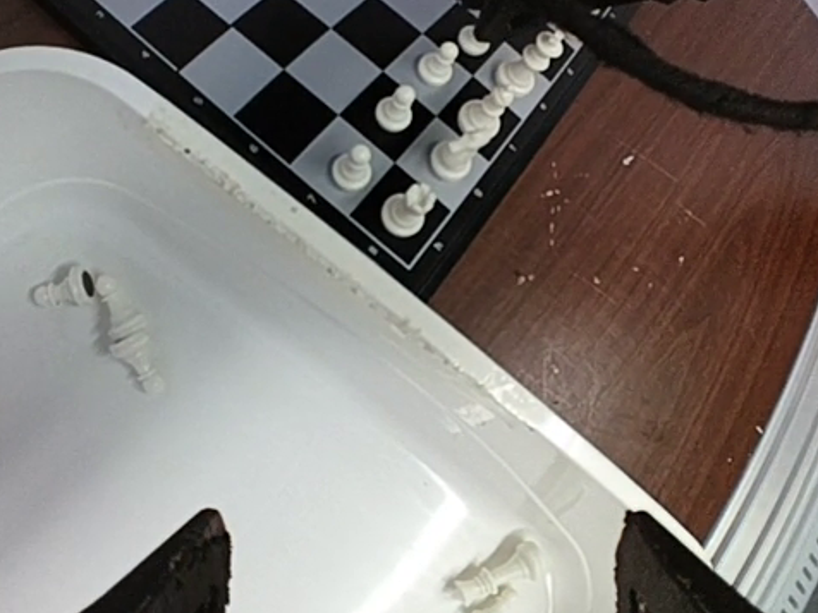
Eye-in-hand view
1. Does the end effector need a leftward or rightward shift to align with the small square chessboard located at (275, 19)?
left
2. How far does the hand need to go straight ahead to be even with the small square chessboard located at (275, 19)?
about 19.7 cm
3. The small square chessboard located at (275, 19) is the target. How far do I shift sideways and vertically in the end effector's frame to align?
left: 6.8 cm, then up: 8.0 cm
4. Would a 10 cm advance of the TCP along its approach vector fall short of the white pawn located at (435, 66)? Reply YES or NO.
YES
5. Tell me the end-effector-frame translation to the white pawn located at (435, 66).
right: 0.4 cm, then up: 5.7 cm, then forward: 19.9 cm
